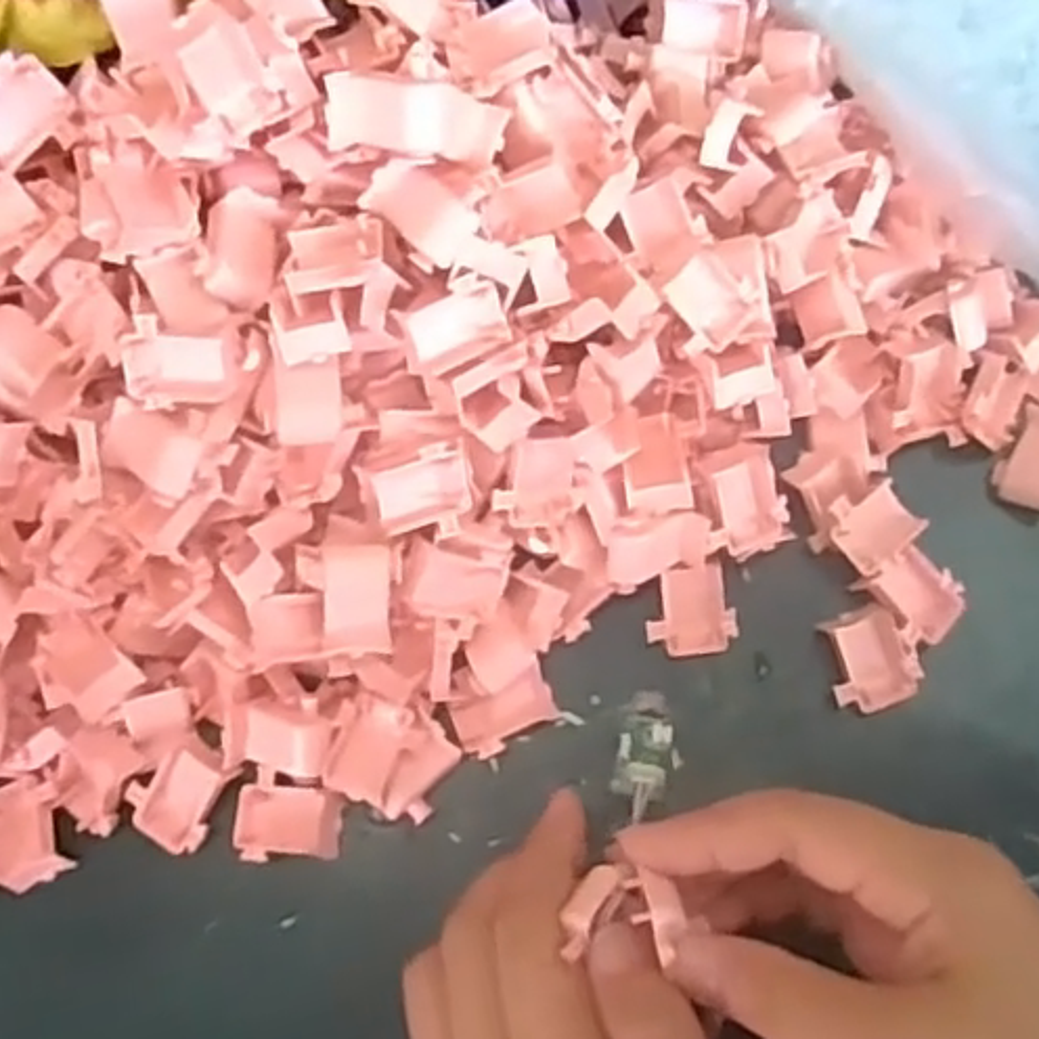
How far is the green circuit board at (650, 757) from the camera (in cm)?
34.1
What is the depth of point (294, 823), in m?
0.386
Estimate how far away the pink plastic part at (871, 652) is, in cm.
39.8
